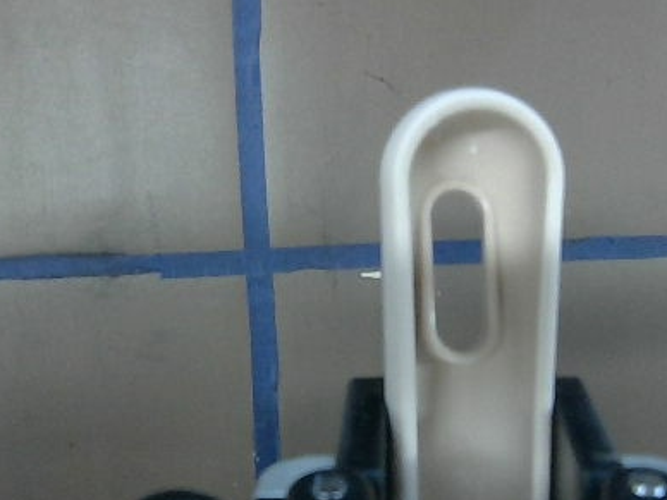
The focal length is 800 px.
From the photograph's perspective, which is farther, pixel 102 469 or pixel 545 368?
pixel 102 469

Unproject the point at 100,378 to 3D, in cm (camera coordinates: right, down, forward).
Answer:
(-8.5, 4.8, 30.2)

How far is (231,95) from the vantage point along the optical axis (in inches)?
11.87

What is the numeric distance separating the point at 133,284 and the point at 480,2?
17.0cm

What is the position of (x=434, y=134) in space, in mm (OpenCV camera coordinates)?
(18, -21, 143)

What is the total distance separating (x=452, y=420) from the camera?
158 mm

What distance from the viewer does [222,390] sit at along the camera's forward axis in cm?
30.4

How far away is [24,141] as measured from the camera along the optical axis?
300mm

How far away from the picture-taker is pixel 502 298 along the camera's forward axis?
0.153m

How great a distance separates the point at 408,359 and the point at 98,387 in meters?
0.192

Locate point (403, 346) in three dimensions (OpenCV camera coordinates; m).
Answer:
(0.012, 0.017, 0.140)

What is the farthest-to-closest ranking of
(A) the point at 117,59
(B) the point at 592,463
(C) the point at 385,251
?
(A) the point at 117,59
(C) the point at 385,251
(B) the point at 592,463

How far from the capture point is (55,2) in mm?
299

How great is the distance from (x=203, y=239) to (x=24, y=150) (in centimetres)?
7.1

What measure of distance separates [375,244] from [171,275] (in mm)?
77

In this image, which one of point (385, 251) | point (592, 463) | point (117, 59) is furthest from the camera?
point (117, 59)

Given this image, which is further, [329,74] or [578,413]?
[329,74]

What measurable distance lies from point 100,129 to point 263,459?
0.137m

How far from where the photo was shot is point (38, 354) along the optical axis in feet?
0.990

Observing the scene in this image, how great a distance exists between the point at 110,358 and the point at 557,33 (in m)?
0.211

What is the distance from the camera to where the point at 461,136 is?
14.6cm

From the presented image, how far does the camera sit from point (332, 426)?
30.6 centimetres
